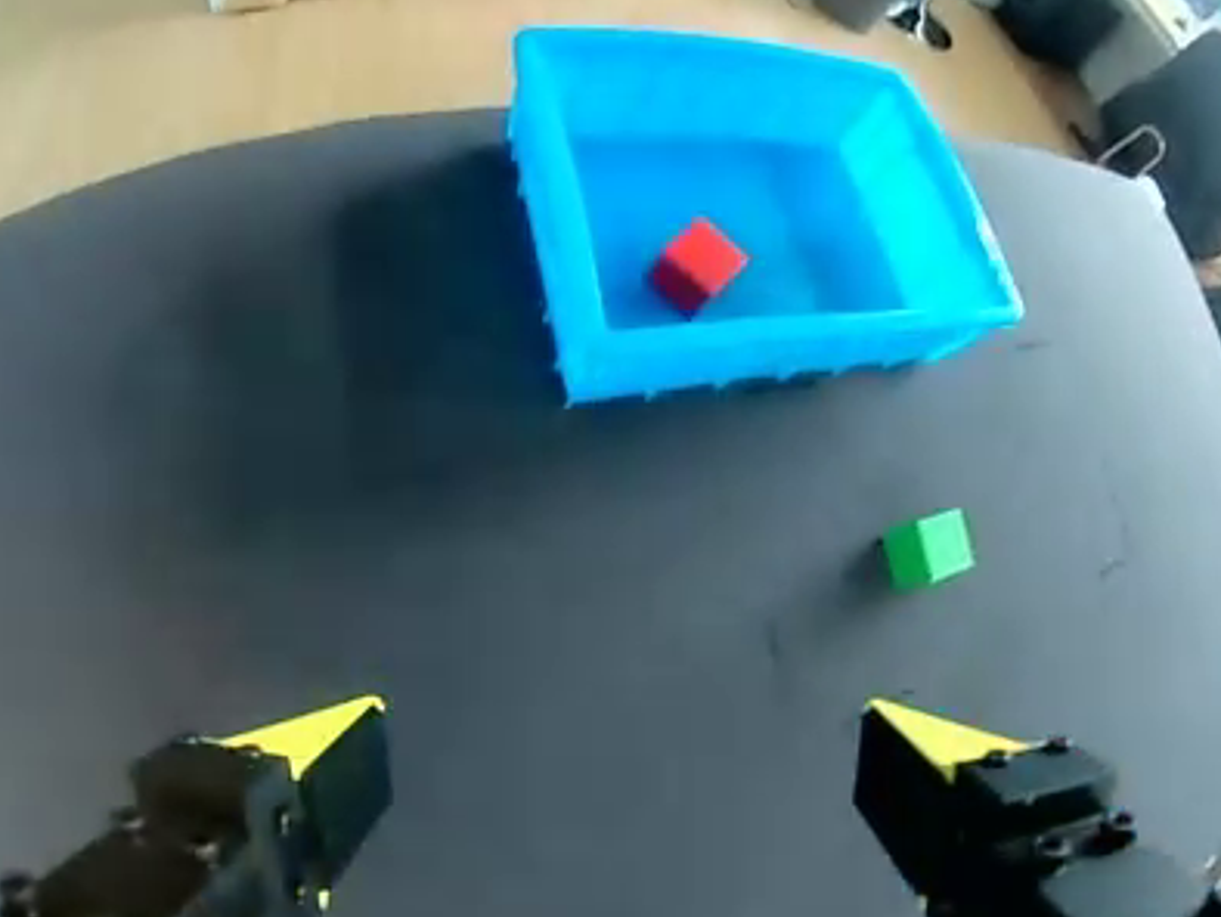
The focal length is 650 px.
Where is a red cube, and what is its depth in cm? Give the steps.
Pixel: (692, 264)
Opposite edges: (664, 298), (726, 237)
Apparent size = sqrt((726 - 664)**2 + (298 - 237)**2) = 87 px
Actual size ~ 4.0 cm
Depth = focal length * actual size / apparent size = 650 * 4.0 / 87 = 29.9 cm
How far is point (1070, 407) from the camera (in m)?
0.369
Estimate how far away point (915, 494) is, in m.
0.312
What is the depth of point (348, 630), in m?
0.229
